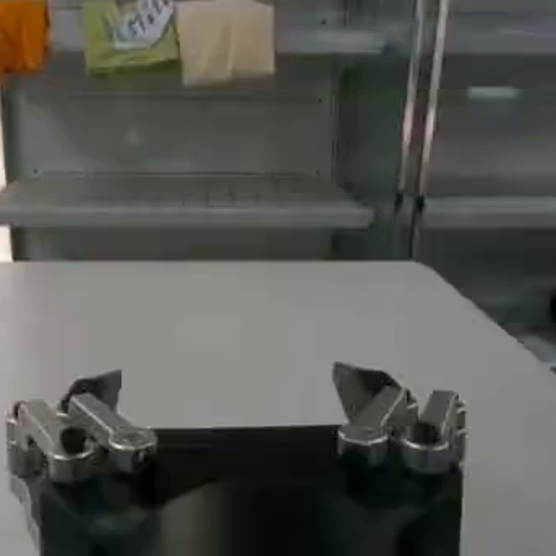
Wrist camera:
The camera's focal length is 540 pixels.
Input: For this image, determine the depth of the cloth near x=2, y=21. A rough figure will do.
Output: roughly 105 cm
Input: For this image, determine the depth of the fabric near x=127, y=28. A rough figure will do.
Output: roughly 106 cm
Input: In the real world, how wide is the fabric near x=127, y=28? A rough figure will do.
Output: roughly 18 cm
